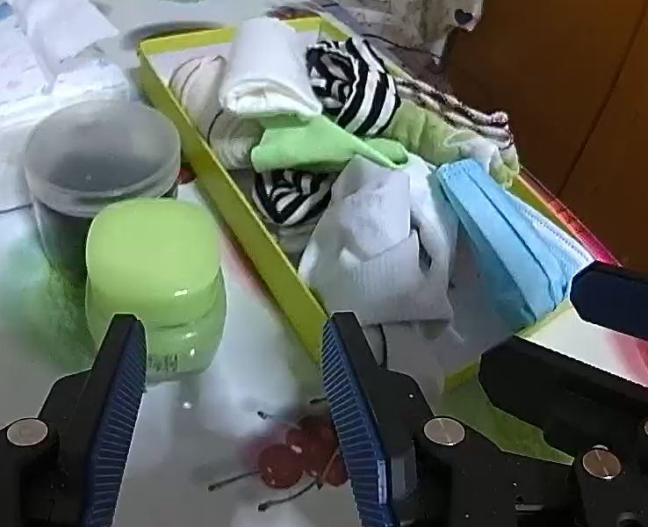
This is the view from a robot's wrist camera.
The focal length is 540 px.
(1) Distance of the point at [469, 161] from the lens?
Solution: 25.2 cm
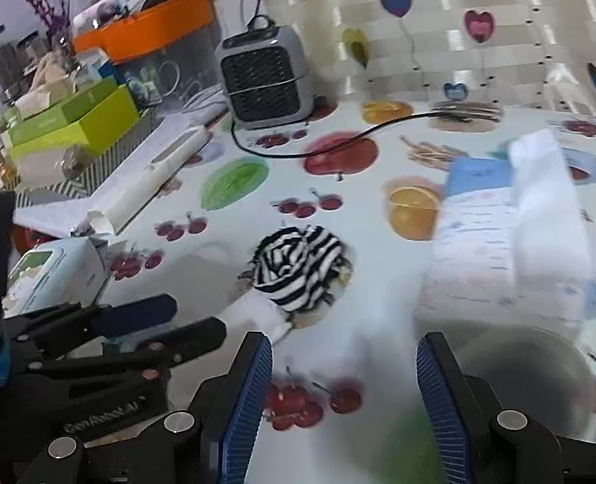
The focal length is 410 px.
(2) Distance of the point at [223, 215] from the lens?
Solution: 41.0 cm
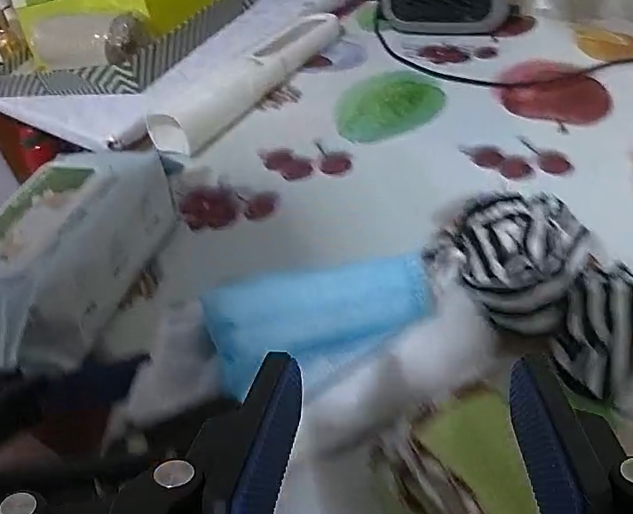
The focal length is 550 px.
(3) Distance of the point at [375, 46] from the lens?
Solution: 47.1 cm
